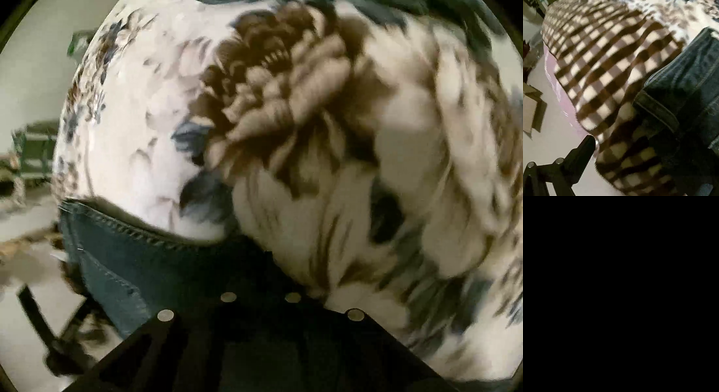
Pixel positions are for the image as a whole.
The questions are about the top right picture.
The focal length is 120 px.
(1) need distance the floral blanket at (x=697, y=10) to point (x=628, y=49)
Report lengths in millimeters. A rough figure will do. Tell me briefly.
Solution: Straight-line distance, the floral blanket at (x=697, y=10) to point (x=628, y=49): 197 millimetres.
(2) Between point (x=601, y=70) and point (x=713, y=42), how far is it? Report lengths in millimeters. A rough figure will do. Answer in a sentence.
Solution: From point (x=713, y=42) to point (x=601, y=70) it is 151 millimetres.
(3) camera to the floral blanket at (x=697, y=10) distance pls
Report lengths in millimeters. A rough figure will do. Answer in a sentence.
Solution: The floral blanket at (x=697, y=10) sits 158 millimetres from the camera.
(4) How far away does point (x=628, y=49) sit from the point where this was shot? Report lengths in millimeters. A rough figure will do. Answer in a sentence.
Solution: Along the camera's viewing axis, point (x=628, y=49) is 156 millimetres out.
